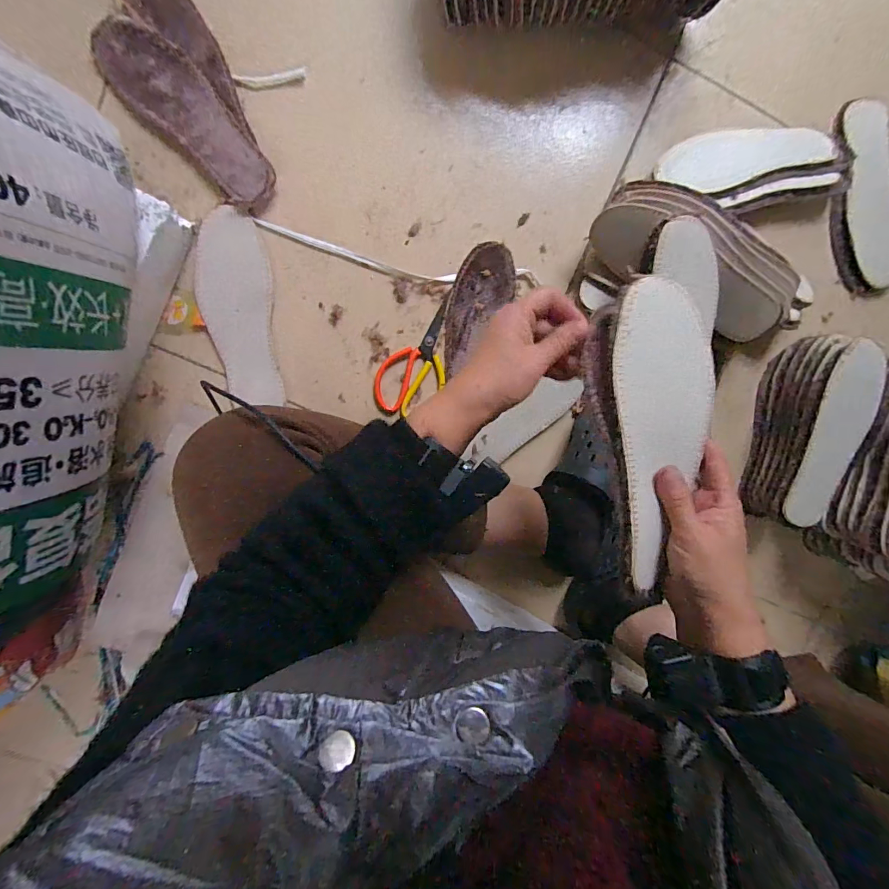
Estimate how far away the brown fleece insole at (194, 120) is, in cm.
49.4
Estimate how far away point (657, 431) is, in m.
0.317
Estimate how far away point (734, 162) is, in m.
0.533
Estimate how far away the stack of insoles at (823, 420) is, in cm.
57.5
